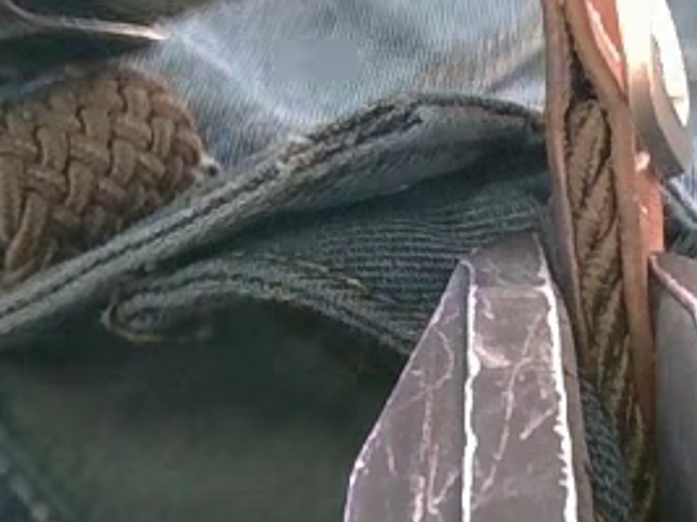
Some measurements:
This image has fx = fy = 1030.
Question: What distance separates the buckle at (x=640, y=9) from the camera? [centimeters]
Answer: 10 centimeters

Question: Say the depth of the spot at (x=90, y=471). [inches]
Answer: 5 inches

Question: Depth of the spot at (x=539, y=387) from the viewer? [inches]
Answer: 3 inches

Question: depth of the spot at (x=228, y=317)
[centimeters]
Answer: 14 centimeters

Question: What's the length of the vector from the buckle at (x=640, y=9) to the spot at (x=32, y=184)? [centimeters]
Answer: 8 centimeters

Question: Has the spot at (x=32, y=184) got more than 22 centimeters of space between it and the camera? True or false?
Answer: false

